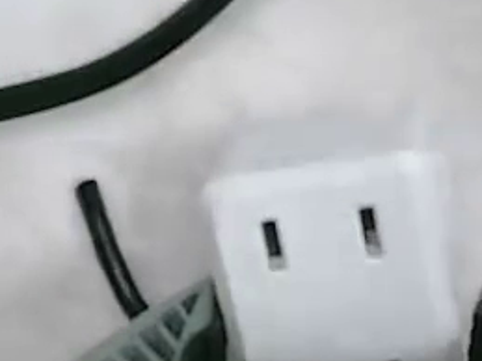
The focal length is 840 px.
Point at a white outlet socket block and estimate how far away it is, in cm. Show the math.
Pixel: (326, 207)
Edges: (224, 316), (453, 289)
Apparent size = sqrt((453 - 224)^2 + (316 - 289)^2) = 231 px
True size: about 2.9 cm
Distance = focal length * true size / apparent size = 840 * 2.9 / 231 = 10.5 cm
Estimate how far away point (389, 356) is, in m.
0.10
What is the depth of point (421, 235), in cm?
10.0
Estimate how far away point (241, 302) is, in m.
0.10
